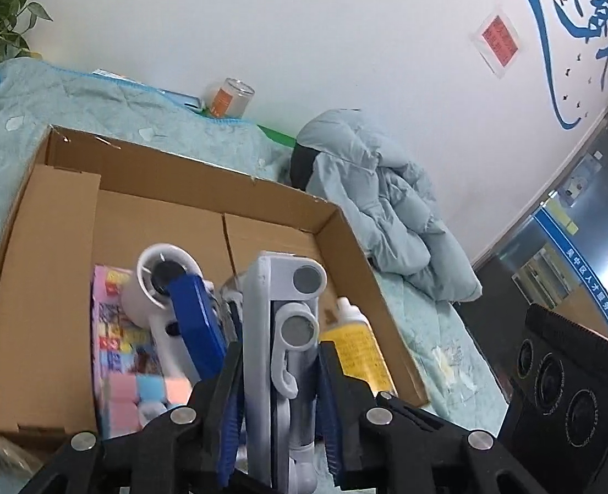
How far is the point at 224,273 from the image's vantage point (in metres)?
0.406

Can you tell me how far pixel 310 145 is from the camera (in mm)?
653

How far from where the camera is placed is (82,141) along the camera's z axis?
1.044 ft

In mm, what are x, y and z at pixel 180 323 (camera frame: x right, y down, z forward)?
(-89, 55, 229)

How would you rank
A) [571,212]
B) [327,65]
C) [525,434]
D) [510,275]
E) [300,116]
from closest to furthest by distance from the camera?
[525,434]
[327,65]
[300,116]
[571,212]
[510,275]

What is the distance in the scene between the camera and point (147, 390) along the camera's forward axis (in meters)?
0.178

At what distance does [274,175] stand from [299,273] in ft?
2.047

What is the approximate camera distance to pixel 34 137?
1.201ft

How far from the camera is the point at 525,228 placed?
7.213 ft

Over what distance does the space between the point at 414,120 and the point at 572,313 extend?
1876 millimetres

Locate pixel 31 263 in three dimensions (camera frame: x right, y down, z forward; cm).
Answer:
(-21.1, 1.0, 20.0)

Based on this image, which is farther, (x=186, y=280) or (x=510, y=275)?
(x=510, y=275)

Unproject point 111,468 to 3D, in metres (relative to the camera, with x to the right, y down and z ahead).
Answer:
(-0.045, 0.052, 0.057)

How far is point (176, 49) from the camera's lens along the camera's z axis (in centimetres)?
66.7

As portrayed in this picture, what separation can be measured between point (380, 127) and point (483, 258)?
7.158 feet

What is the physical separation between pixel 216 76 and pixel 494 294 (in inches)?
97.06

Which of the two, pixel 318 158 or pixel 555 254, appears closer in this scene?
pixel 318 158

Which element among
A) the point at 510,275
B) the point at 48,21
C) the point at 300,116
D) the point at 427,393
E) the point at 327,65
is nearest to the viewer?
the point at 427,393

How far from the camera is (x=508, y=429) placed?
123 millimetres

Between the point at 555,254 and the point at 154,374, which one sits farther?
the point at 555,254

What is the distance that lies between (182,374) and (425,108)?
1.199m

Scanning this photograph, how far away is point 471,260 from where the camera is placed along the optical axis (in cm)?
240.1

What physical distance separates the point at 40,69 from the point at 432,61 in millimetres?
1107
